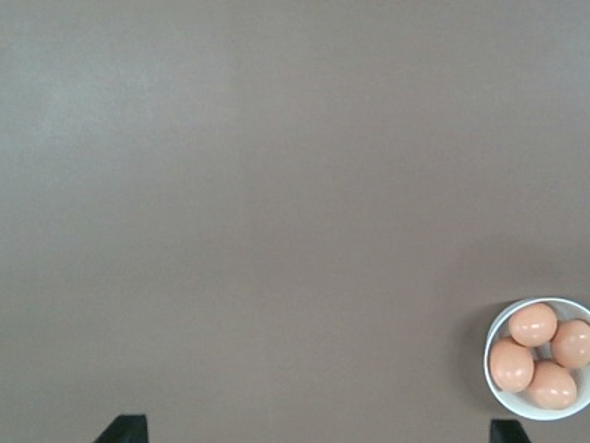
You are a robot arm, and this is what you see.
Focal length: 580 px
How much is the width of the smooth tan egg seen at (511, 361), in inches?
Approximately 1.6 inches.

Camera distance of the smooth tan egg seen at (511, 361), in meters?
That's 0.535 meters.

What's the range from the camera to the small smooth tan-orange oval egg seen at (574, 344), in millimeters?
541 millimeters, roughly.

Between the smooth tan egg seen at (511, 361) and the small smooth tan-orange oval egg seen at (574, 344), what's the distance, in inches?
Around 2.4 inches.

